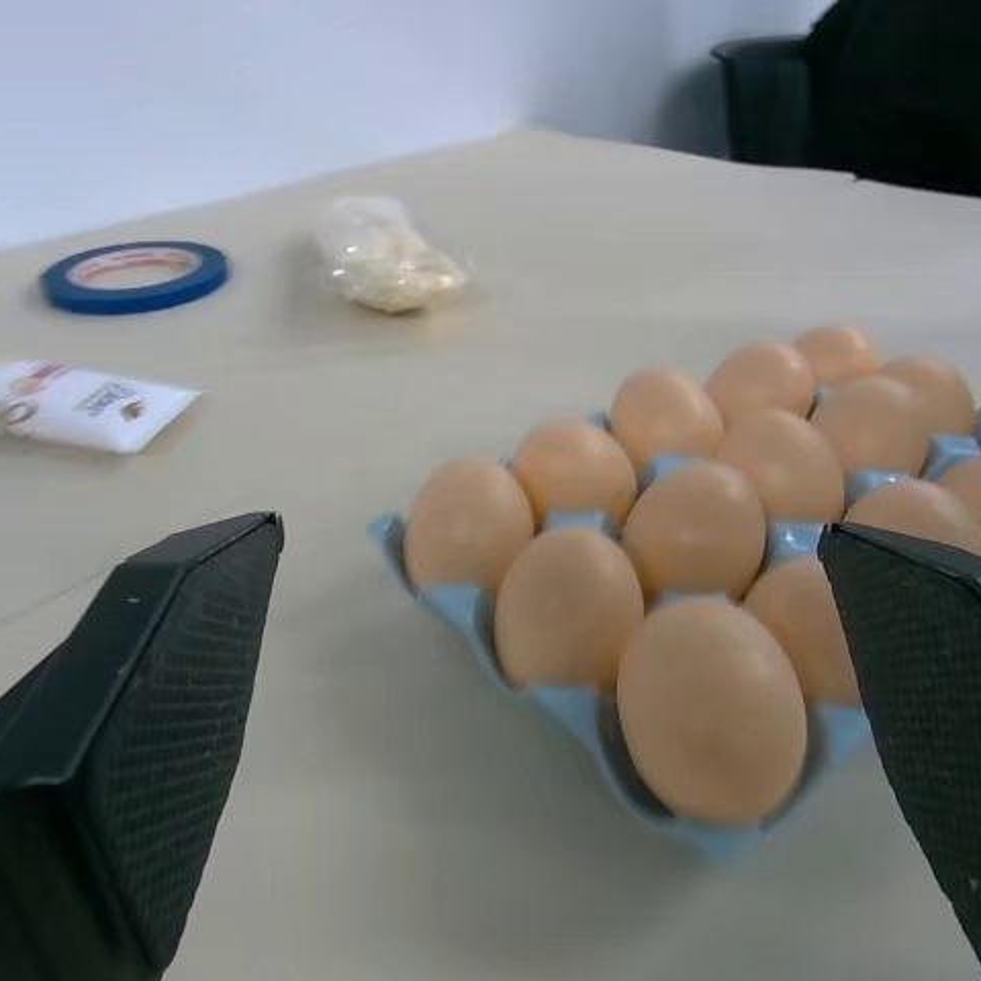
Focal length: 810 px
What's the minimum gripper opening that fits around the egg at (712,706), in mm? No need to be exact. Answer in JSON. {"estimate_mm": 40}
